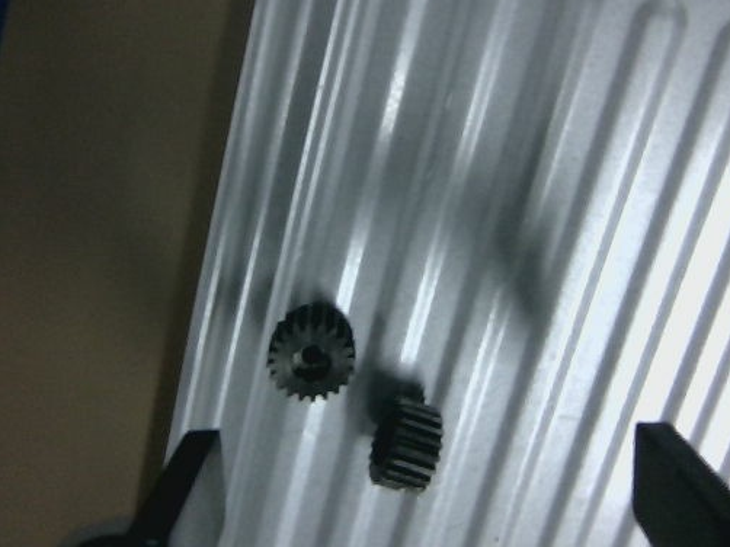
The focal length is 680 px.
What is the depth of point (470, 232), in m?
0.166
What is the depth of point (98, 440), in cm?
18.4
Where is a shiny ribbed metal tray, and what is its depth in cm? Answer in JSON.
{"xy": [534, 138], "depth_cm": 16.1}
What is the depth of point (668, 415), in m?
0.174
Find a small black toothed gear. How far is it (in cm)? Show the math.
Location: (310, 351)
Edge pixels: (311, 304), (311, 399)
Span in the image = 399 - 304 = 95 px
Real span ≈ 2.3 cm
Depth = focal length * real span / span in the image = 680 * 2.3 / 95 = 16.5 cm
